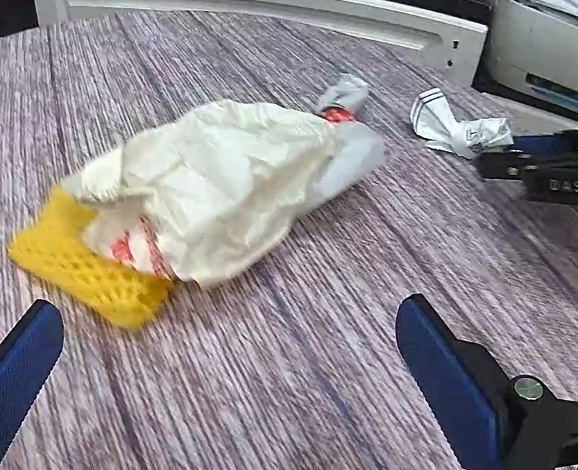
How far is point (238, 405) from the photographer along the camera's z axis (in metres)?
0.170

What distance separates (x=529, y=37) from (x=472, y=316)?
49.4cm

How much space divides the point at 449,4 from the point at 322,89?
341 mm

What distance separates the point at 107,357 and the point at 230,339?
0.057 meters

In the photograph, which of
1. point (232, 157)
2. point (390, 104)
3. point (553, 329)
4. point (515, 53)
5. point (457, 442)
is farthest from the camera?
point (515, 53)

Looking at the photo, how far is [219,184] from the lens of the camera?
0.532 ft

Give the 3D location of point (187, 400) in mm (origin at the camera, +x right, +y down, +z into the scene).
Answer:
(-41, 71, 169)

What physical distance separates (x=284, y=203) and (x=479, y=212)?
5.97 inches

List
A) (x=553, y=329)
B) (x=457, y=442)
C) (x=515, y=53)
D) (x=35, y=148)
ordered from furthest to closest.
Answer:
(x=515, y=53), (x=35, y=148), (x=553, y=329), (x=457, y=442)

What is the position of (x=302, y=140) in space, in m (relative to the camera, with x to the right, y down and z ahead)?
(0.007, -0.044, 0.196)

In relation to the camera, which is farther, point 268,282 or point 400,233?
point 400,233

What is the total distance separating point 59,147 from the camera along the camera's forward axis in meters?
0.263

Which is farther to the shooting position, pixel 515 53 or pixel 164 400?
pixel 515 53

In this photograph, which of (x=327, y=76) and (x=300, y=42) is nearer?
(x=327, y=76)

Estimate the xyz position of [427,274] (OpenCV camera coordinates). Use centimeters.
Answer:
(7.7, 2.3, 22.9)

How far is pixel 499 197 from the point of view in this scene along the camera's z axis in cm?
27.9

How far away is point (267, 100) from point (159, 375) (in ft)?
0.761

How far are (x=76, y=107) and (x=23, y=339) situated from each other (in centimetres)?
26.7

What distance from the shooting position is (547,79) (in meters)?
0.539

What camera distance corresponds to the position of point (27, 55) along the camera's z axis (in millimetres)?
352

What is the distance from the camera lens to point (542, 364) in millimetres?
195

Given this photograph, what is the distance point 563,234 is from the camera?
0.261m

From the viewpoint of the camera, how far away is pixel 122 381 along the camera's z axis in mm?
169
